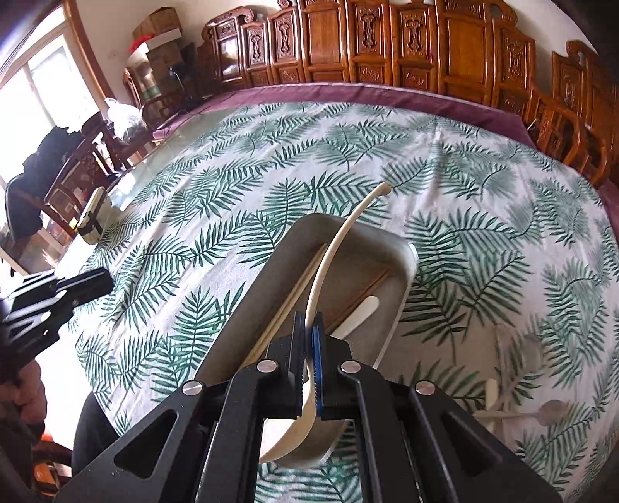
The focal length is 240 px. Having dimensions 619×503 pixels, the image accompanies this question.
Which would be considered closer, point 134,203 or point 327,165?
point 327,165

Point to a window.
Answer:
[42, 81]

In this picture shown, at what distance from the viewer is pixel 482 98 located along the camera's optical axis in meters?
0.652

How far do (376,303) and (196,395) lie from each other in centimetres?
18.7

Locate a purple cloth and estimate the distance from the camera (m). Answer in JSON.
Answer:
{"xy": [348, 92], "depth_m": 0.835}

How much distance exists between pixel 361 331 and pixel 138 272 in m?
0.343

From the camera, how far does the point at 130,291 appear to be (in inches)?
11.71

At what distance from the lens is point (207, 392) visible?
68 millimetres

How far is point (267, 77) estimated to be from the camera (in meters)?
1.120

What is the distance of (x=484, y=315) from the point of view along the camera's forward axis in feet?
0.630

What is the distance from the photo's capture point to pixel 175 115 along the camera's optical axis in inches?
47.33

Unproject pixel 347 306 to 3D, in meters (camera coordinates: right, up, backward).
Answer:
(0.038, -0.044, -0.229)

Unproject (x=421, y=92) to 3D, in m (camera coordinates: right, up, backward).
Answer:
(0.493, 0.738, -0.761)

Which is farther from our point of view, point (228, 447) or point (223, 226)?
point (223, 226)

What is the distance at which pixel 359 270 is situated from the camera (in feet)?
0.807

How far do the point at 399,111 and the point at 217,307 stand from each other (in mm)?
542

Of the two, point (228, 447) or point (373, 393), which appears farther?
point (373, 393)

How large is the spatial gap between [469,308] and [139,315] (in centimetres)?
41.5

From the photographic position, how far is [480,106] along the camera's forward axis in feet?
2.152
